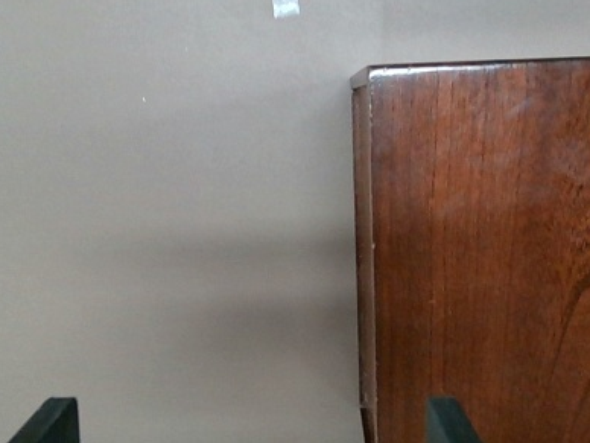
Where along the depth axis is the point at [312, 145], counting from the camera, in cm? 57.2cm
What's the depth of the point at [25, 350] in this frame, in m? 0.624m
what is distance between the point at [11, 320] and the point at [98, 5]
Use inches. 13.2in
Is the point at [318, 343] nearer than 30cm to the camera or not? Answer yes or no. no
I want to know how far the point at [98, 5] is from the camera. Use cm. 55.1cm
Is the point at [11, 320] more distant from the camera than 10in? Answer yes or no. yes
